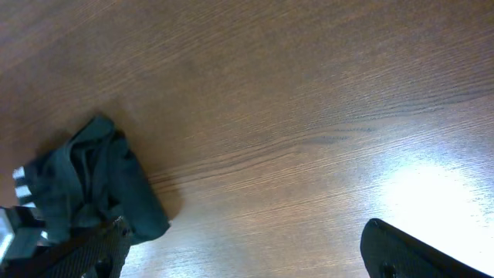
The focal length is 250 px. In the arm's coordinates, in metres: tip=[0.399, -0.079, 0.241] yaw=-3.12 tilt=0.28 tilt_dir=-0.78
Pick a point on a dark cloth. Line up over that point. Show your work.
Dark cloth: pixel (86, 181)
Spot straight below the gripper: (282, 122)
Gap right in the image ~ -0.279 m
Gap up in the image ~ -0.093 m
Image right, in the arm's axes = (cos(yaw), sin(yaw)) = (cos(-3.12), sin(-3.12)) = (-1.000, -0.022)
Image up, in the arm's axes = (-sin(yaw), cos(yaw)) = (0.022, -1.000)
Move = gap right * image right + gap up * image up = -0.279 * (-1.000, -0.022) + (-0.093) * (0.022, -1.000) = (0.277, 0.099) m
Target = tip + move = (0.399, -0.079) + (0.277, 0.099) = (0.676, 0.020) m
Length of the move = sqrt(0.277**2 + 0.099**2) = 0.294 m
Already lined up (within 0.02 m)? 0.294 >= 0.02, so no
